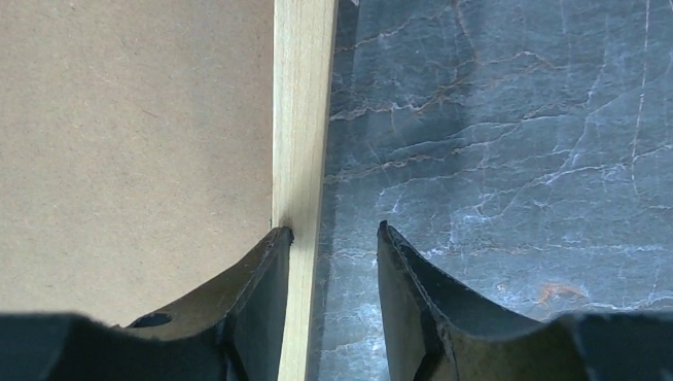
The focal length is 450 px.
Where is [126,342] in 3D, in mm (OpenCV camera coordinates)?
(-19, 14, 41)

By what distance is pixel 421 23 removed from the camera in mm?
125

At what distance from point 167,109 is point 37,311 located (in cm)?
13.1

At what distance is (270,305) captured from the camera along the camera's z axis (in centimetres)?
10.2

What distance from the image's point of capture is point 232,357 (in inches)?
2.62

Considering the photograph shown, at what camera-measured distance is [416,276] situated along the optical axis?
9.8cm

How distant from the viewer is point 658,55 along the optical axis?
12.4cm

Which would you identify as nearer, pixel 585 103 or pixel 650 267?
pixel 585 103

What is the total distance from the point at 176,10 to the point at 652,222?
171mm

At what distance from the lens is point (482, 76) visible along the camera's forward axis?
13.2 centimetres

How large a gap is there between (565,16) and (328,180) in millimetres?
87

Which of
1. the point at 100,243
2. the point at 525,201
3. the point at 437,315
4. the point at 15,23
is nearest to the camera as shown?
the point at 437,315

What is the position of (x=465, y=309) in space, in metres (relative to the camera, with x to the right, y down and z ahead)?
(0.023, 0.021, 0.078)

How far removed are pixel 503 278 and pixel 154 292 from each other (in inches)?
5.68

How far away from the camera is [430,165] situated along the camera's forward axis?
0.150m

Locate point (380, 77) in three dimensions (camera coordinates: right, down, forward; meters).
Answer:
(0.013, -0.034, 0.135)

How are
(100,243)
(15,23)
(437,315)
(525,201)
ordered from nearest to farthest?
(437,315), (15,23), (525,201), (100,243)

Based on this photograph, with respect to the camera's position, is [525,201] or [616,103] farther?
[525,201]

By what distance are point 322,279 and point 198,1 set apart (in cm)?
11.4

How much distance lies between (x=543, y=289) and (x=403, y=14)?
0.122m

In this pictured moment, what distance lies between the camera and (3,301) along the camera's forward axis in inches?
7.89

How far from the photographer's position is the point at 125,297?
0.631ft

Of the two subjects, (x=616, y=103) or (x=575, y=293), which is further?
(x=575, y=293)
